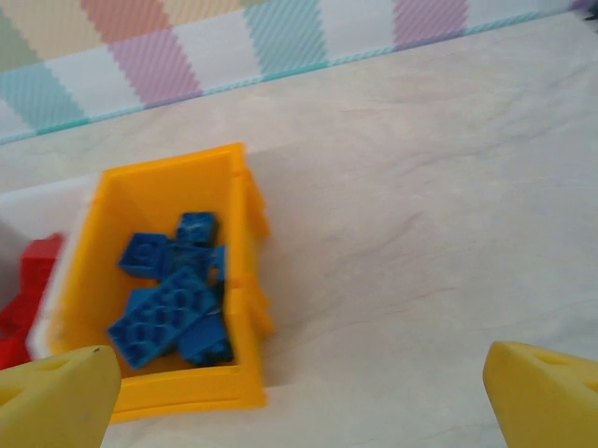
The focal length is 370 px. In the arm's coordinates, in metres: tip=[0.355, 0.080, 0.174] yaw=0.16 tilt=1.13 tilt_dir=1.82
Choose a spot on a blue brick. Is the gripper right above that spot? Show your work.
Blue brick: at (142, 260)
Spot straight below the gripper: (352, 446)
Offset right in the picture ~ -0.142 m
Offset up in the picture ~ 0.120 m
Picture right, in the arm's axes = (cos(yaw), sin(yaw)) = (cos(0.16), sin(0.16)) = (0.987, 0.159)
Picture up, in the arm's axes = (-sin(yaw), cos(yaw)) = (-0.159, 0.987)
Move = offset right * picture right + offset up * picture up = -0.142 * (0.987, 0.159) + 0.120 * (-0.159, 0.987) = (-0.159, 0.096) m
Goal = tip + move = (0.355, 0.080) + (-0.159, 0.096) = (0.196, 0.176) m
Distance to move = sqrt((-0.159)**2 + 0.096**2) = 0.186 m
Lined up (within 0.02 m)? 0.186 >= 0.02, so no
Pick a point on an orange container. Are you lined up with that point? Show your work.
Orange container: at (144, 196)
Spot straight below the gripper: (352, 446)
Offset right in the picture ~ -0.150 m
Offset up in the picture ~ 0.179 m
Picture right, in the arm's axes = (cos(yaw), sin(yaw)) = (cos(0.16), sin(0.16)) = (0.987, 0.159)
Picture up, in the arm's axes = (-sin(yaw), cos(yaw)) = (-0.159, 0.987)
Move = offset right * picture right + offset up * picture up = -0.150 * (0.987, 0.159) + 0.179 * (-0.159, 0.987) = (-0.177, 0.153) m
Goal = tip + move = (0.355, 0.080) + (-0.177, 0.153) = (0.178, 0.233) m
Distance to move = sqrt((-0.177)**2 + 0.153**2) = 0.234 m
Lined up (within 0.02 m)? 0.234 >= 0.02, so no
